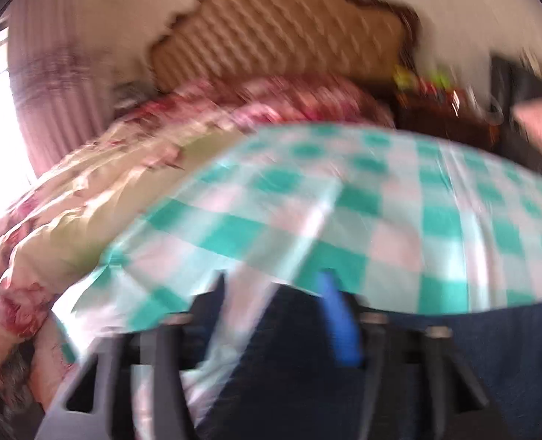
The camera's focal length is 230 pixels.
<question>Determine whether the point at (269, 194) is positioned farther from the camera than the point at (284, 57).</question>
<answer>no</answer>
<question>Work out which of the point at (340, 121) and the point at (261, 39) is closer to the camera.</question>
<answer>the point at (340, 121)</answer>
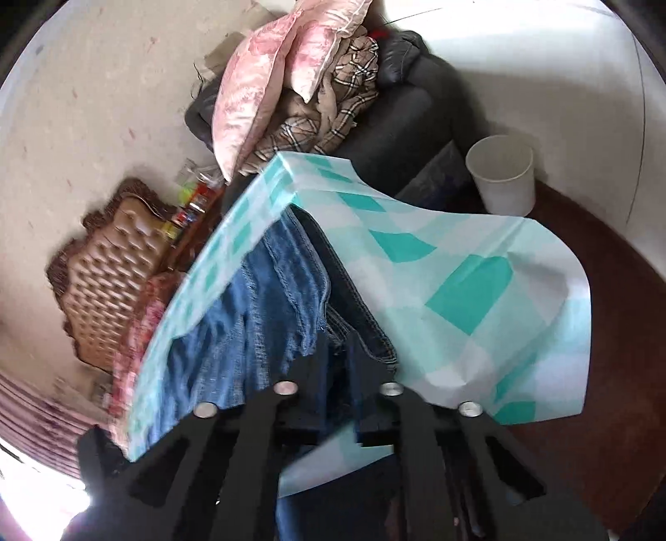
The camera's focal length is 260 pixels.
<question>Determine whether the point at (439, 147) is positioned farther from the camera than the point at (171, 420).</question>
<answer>yes</answer>
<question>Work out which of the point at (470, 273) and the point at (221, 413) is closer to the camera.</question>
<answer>the point at (221, 413)</answer>
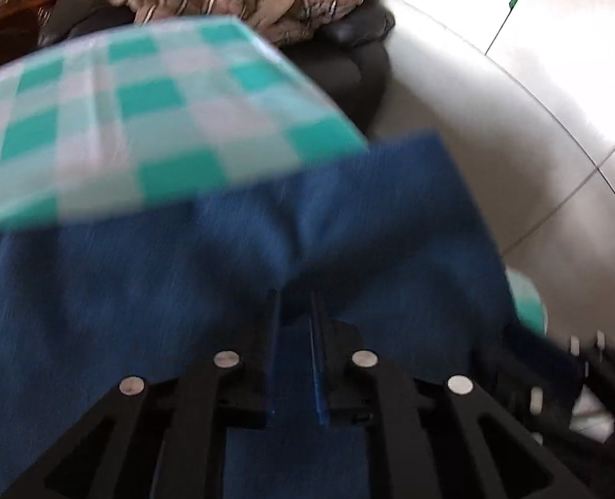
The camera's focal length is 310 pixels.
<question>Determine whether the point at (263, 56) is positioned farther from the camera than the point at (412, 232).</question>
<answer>yes</answer>
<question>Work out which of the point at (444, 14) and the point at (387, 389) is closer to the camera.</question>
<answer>the point at (387, 389)</answer>
